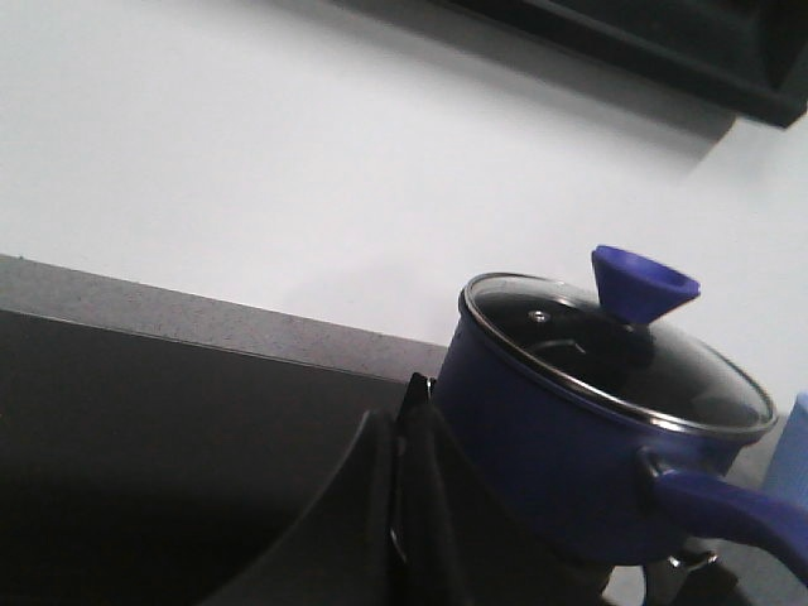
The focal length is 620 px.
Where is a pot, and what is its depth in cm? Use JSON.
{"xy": [604, 423], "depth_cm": 27.3}
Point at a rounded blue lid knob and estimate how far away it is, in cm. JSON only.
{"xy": [640, 289], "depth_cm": 30.8}
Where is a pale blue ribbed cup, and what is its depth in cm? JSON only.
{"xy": [787, 476], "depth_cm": 48.8}
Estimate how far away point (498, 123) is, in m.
0.555
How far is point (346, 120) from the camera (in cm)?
53.2
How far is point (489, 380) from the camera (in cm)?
30.8
